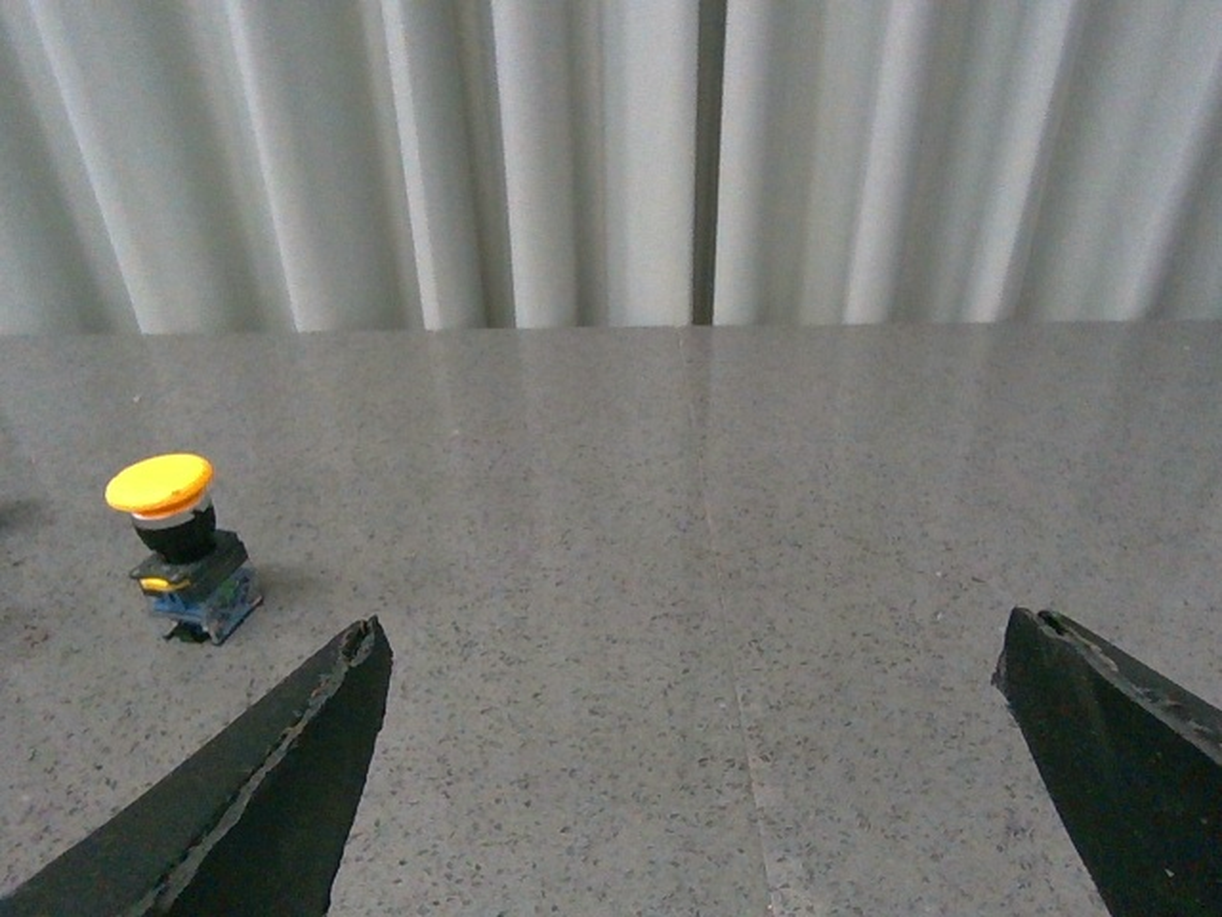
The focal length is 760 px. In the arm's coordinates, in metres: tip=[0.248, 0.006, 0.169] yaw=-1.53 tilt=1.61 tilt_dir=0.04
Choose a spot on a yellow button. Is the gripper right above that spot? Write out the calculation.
Yellow button: at (159, 486)
Spot straight below the gripper: below the picture
Offset right in the picture ≈ -0.190 m
Offset up in the picture ≈ 0.180 m
Picture right, in the arm's axes = (cos(yaw), sin(yaw)) = (cos(-1.53), sin(-1.53)) = (0.041, -0.999)
Picture up, in the arm's axes = (-sin(yaw), cos(yaw)) = (0.999, 0.041)
Move = offset right × picture right + offset up × picture up = -0.190 × (0.041, -0.999) + 0.180 × (0.999, 0.041) = (0.172, 0.197) m
Goal = tip + move = (0.248, 0.006) + (0.172, 0.197) = (0.420, 0.203) m
Distance to move = √(0.172² + 0.197²) = 0.262 m
Lined up (within 0.02 m)? 0.262 ≥ 0.02, so no
